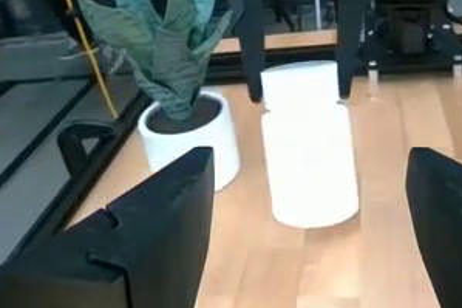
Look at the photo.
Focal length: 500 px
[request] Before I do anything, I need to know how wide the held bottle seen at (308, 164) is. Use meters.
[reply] That'd be about 0.039 m.
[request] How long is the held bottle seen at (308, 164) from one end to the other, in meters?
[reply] Around 0.073 m, longest side.
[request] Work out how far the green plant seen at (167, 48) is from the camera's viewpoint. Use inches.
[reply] Looks like 17.0 in.
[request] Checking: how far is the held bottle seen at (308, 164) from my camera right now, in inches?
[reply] Approximately 8.6 in.
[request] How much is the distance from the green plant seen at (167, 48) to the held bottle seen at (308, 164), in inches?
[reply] Somewhere around 9.5 in.
